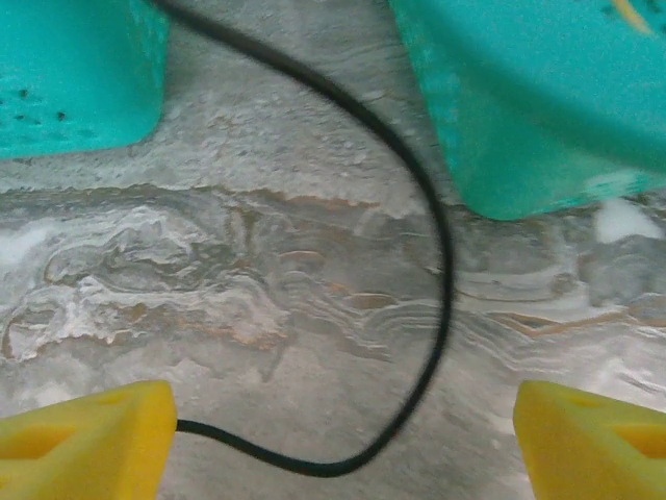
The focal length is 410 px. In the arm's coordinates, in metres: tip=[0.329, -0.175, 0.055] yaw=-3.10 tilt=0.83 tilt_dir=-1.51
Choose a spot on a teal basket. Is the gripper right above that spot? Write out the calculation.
Teal basket: pixel (81, 61)
Going straight down, the gripper lands at: (346, 407)
Offset right in the picture ≈ -0.068 m
Offset up in the picture ≈ 0.083 m
Picture right, in the arm's axes = (cos(yaw), sin(yaw)) = (cos(-3.10), sin(-3.10)) = (-0.999, -0.042)
Picture up, in the arm's axes = (-sin(yaw), cos(yaw)) = (0.042, -0.999)
Move = offset right × picture right + offset up × picture up = -0.068 × (-0.999, -0.042) + 0.083 × (0.042, -0.999) = (0.071, -0.080) m
New position = tip + move = (0.329, -0.175) + (0.071, -0.080) = (0.400, -0.255) m
Distance to move = √(0.071² + (-0.080)²) = 0.107 m
Lined up (within 0.02 m)? 0.107 ≥ 0.02, so no
